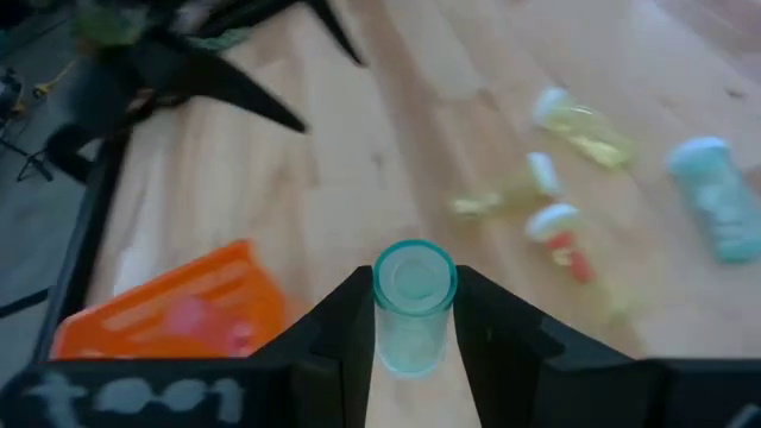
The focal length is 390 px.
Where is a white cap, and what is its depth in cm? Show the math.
Location: (540, 162)
Opposite edges: (536, 152), (552, 195)
Apparent span = sqrt((552 - 536)^2 + (195 - 152)^2) = 46 px
Actual span: about 2.8 cm
Distance = focal length * actual span / apparent span = 390 * 2.8 / 46 = 23.7 cm
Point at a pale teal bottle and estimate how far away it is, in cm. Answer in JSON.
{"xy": [719, 196], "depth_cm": 19.2}
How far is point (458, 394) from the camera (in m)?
0.20
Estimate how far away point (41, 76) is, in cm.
308.7
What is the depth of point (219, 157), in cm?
38.9
